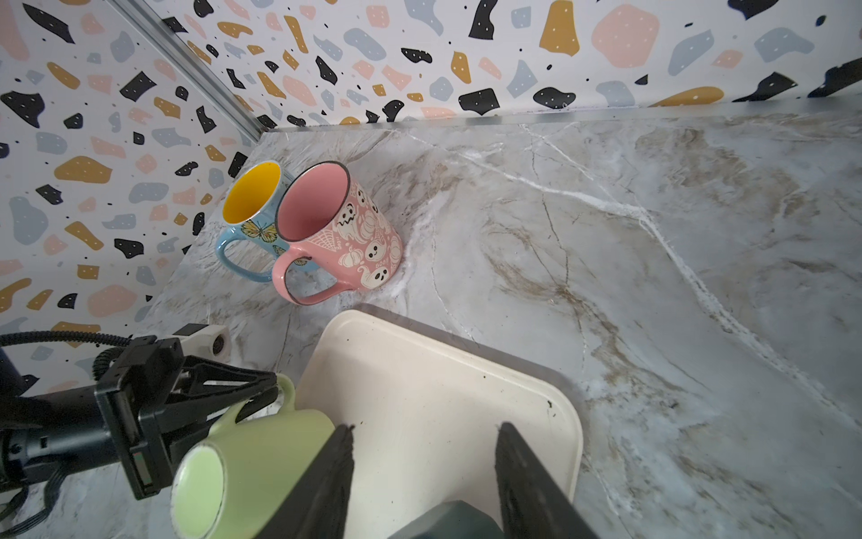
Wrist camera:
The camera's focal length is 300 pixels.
Prompt: Would the horizontal pixel coordinate of the centre be larger than that of the teal handle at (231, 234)?
A) yes B) no
Response: A

Prompt: Rotating the picture 90 degrees counterclockwise, which would sit farther left, the pale green mug at (244, 466) or the pink mug at (333, 227)?
A) the pale green mug B) the pink mug
Response: B

Prompt: For a loop over y counting down from height-1 in top-left-origin pixel coordinates, which is reached first, the pale green mug at (244, 466) or the pink mug at (333, 227)?
A) the pale green mug B) the pink mug
Response: A

Prompt: Suppose the image is mirrored across its vertical midline. Is the teal handle then left or right of centre?
A) right B) left
Response: A

Prompt: Suppose a robot must pull the pale green mug at (244, 466), not push it, so it lines up with the image centre. Which side of the pale green mug at (244, 466) should the gripper hold, left or right?
A) right B) left
Response: A

